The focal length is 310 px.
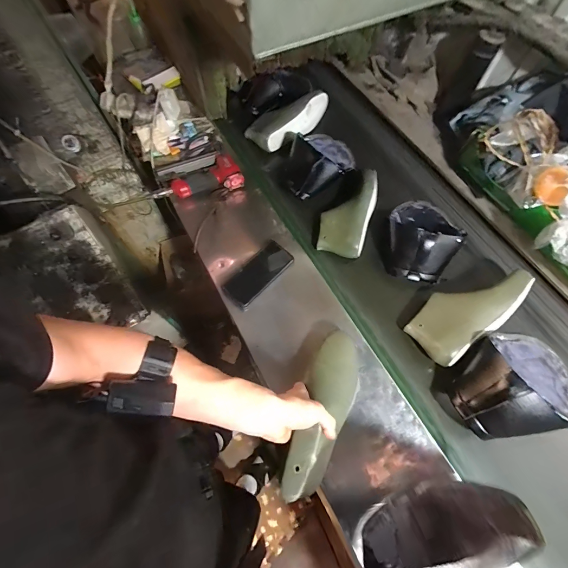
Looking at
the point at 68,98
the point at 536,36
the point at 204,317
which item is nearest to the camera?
the point at 536,36

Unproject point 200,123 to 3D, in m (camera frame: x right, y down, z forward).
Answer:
(-0.299, -0.571, 1.108)

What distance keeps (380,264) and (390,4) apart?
490mm

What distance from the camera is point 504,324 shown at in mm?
697

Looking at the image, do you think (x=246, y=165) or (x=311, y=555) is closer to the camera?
(x=246, y=165)

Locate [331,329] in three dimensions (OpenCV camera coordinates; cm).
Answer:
(10.0, 9.6, 65.6)

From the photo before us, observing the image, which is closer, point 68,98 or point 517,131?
point 517,131

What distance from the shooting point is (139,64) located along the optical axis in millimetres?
2278

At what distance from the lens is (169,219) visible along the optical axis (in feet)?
4.725

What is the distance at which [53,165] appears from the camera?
3.126 feet

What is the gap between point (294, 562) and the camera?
3.750 feet

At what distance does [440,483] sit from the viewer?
1.775 feet

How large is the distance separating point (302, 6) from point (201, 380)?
0.547m

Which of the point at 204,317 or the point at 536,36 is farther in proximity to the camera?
the point at 204,317

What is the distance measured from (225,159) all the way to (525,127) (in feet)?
2.483

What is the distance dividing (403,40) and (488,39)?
0.489m

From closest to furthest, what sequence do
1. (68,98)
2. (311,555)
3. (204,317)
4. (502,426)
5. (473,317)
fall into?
(502,426) → (473,317) → (68,98) → (311,555) → (204,317)

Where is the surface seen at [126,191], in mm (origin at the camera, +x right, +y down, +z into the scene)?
(-589, -346, 1161)

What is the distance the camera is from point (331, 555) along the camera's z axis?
3.687ft

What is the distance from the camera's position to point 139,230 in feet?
4.337

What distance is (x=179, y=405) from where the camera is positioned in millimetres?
374

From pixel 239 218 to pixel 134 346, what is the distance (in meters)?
0.553

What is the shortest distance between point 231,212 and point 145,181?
1.848 ft
